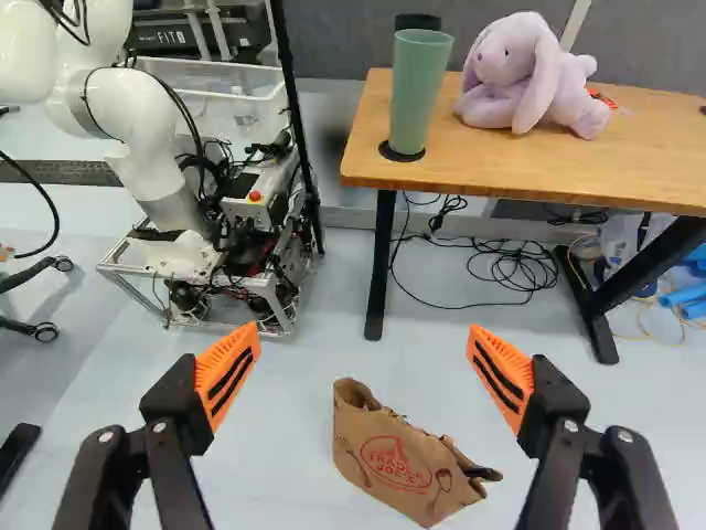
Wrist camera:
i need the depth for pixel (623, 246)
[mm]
1040
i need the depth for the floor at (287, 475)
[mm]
756
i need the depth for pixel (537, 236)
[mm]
1272
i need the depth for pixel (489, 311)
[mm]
1074
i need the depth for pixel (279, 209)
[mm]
776
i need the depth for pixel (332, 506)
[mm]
719
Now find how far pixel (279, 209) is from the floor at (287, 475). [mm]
771
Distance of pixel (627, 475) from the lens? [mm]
86
